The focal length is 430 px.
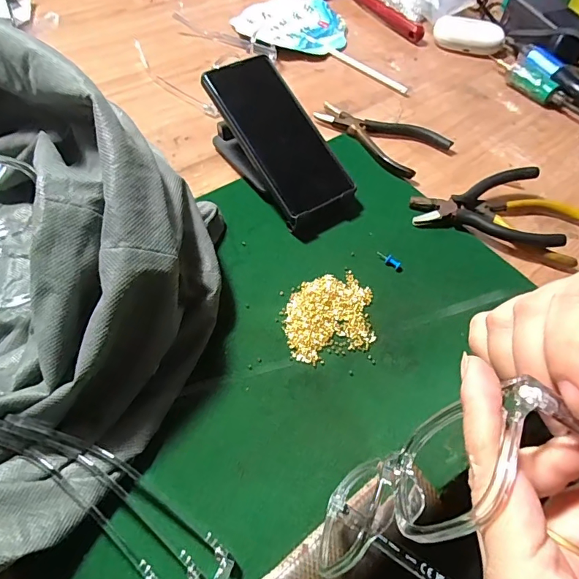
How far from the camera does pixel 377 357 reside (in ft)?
1.062

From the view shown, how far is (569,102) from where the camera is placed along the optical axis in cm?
51.0

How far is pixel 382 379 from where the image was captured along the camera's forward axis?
1.037ft

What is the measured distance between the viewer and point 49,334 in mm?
237

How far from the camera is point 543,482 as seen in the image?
147 millimetres

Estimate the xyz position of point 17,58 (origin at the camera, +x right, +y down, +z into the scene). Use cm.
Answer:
(-18.9, -16.0, 29.7)

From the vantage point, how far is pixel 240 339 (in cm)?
32.5

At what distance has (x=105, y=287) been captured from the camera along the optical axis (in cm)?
23.9

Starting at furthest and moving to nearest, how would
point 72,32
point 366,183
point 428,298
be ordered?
point 72,32
point 366,183
point 428,298

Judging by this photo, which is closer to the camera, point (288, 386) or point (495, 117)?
point (288, 386)

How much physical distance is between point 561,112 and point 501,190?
17.9 cm

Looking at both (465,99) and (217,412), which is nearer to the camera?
(217,412)

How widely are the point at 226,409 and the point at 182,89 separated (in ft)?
1.256

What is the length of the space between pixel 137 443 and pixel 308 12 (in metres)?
0.607

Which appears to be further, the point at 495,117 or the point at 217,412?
the point at 495,117

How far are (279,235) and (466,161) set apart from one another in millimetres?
231

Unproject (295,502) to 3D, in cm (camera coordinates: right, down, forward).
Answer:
(0.4, 13.3, 26.6)

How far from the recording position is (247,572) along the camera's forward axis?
0.801ft

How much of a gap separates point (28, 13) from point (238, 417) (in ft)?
2.024

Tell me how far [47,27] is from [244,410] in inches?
22.41

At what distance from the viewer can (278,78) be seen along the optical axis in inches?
15.96

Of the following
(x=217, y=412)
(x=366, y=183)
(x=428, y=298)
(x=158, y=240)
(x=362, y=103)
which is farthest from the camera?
(x=362, y=103)

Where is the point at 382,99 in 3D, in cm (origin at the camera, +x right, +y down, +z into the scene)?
(11.0, -22.5, 50.5)
